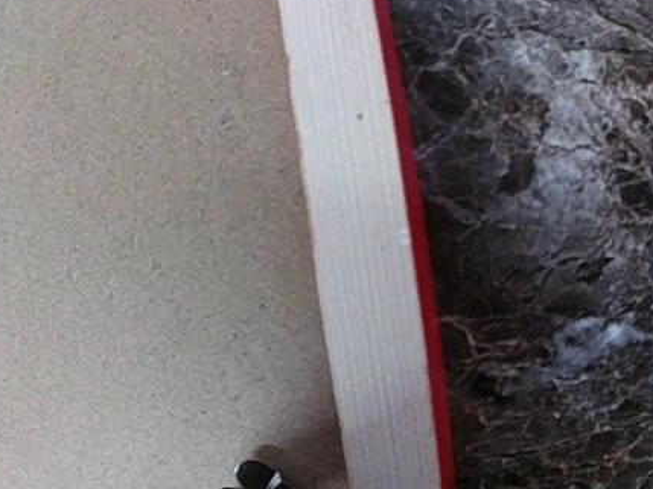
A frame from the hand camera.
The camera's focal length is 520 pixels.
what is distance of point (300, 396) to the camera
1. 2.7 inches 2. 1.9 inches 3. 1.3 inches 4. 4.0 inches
4
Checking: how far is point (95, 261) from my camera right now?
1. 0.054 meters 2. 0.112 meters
2
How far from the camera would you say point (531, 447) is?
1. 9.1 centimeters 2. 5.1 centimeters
1
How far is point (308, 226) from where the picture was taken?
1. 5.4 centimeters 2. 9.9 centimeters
2
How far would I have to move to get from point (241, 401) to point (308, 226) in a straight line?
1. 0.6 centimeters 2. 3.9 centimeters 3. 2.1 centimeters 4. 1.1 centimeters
2
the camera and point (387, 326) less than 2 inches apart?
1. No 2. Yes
1
